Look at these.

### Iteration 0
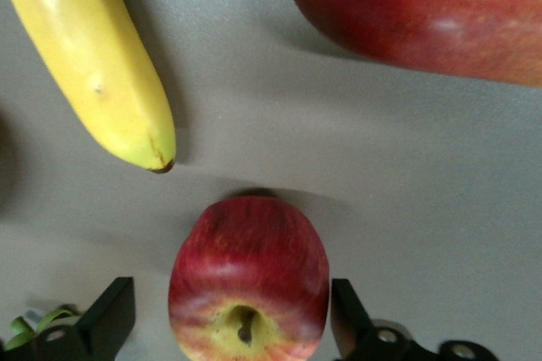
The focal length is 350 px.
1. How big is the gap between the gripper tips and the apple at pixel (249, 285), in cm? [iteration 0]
4.8 cm

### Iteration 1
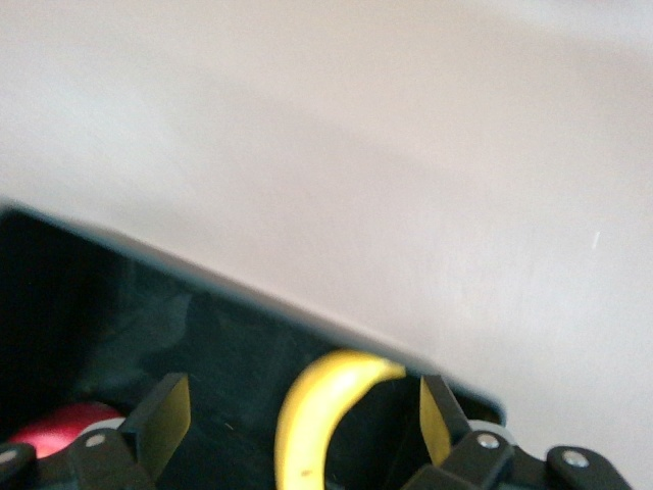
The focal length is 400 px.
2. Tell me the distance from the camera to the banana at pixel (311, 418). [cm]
27.9 cm
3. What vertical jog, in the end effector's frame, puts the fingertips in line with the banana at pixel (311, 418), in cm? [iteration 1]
6.7 cm down
